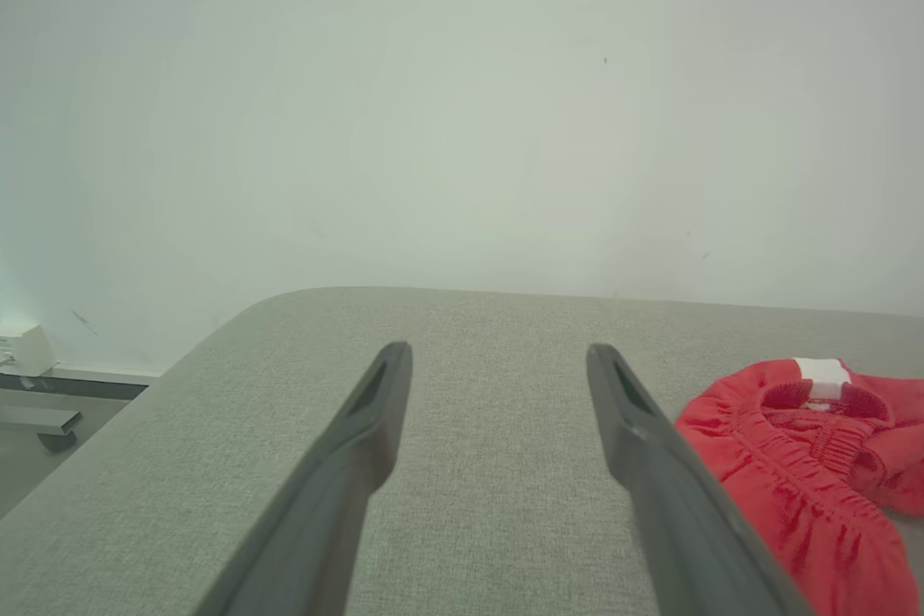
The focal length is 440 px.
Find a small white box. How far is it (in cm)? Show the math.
Position in the image: (15, 348)
Edges: (4, 320), (35, 376)
Apparent size = sqrt((35 - 4)^2 + (376 - 320)^2) = 64 px
Actual size: about 12.1 cm
Depth = focal length * actual size / apparent size = 440 * 12.1 / 64 = 83.2 cm
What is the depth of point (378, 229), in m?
0.640
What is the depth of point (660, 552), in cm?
6.6
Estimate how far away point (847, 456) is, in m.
0.197
